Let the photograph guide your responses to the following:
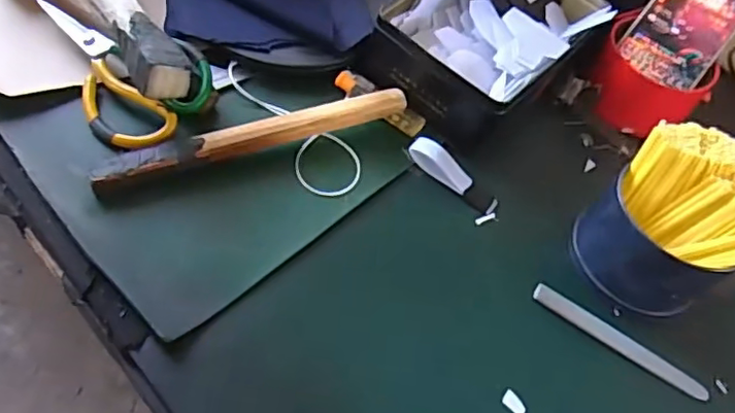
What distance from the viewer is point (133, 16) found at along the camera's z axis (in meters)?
0.463

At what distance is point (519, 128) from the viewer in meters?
0.579

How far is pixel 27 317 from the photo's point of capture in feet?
3.644

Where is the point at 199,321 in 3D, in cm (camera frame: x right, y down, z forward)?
(-11.1, 7.6, 40.0)

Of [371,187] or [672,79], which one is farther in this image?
[672,79]

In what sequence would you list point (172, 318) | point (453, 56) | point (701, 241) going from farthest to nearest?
point (453, 56) > point (701, 241) > point (172, 318)

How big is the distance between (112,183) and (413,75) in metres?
0.262

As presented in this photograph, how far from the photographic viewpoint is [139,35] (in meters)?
0.446

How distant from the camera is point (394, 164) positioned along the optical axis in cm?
51.2

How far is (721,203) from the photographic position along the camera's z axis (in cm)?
44.1

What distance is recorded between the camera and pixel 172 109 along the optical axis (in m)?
0.473

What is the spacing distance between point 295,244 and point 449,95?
18.3 centimetres

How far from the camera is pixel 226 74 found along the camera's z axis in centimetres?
52.9

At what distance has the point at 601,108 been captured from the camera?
1.931ft

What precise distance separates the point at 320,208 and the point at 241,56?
17.5 cm

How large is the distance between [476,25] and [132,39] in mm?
309

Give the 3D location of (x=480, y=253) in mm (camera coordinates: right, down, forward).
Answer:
(87, 36, 483)

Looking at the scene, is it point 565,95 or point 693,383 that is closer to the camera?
point 693,383

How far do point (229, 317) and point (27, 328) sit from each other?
0.877 meters

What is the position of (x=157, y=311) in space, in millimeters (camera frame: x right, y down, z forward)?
(-138, 68, 394)

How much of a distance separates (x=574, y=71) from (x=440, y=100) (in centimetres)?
16.2

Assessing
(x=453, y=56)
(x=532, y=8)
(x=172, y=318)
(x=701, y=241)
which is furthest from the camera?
(x=532, y=8)

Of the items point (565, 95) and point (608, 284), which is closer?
point (608, 284)
